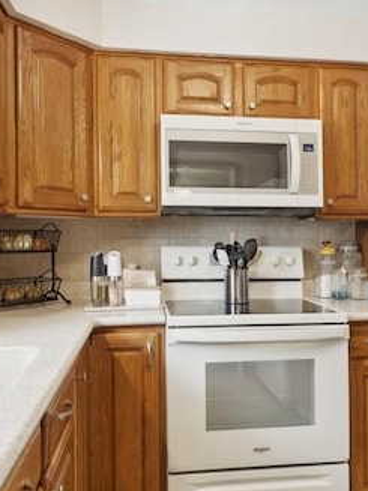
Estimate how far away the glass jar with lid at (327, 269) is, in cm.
266.0
